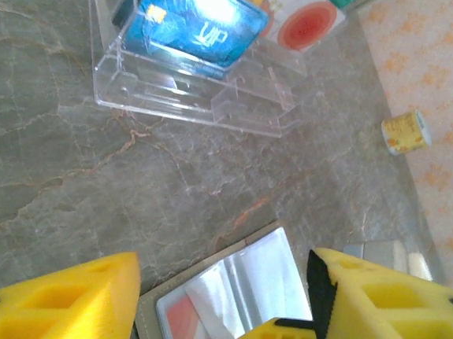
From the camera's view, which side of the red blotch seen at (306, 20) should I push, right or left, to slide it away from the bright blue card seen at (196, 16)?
left
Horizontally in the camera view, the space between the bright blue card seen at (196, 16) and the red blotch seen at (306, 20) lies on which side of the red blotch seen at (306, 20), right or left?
left
